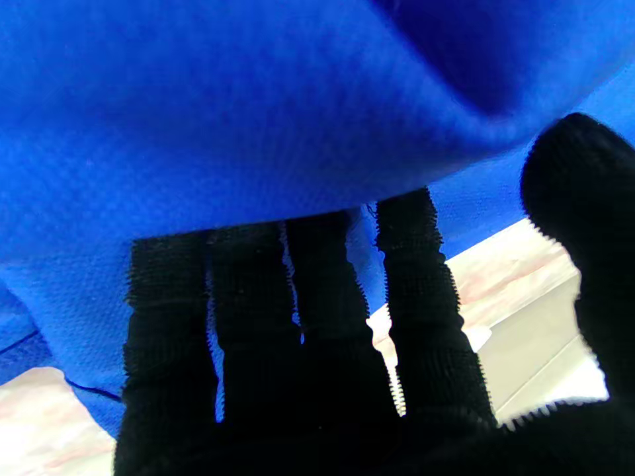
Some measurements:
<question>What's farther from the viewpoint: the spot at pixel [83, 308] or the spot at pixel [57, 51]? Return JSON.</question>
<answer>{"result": "spot at pixel [83, 308]"}</answer>
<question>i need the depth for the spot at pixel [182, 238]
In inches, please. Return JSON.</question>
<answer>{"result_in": 3.8}</answer>
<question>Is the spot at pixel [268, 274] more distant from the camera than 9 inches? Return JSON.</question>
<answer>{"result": false}</answer>
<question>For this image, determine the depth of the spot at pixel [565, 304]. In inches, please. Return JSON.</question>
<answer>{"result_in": 18.3}</answer>
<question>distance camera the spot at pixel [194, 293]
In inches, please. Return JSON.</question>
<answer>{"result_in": 3.7}</answer>
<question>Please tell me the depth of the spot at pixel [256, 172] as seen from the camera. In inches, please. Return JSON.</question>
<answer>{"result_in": 3.1}</answer>
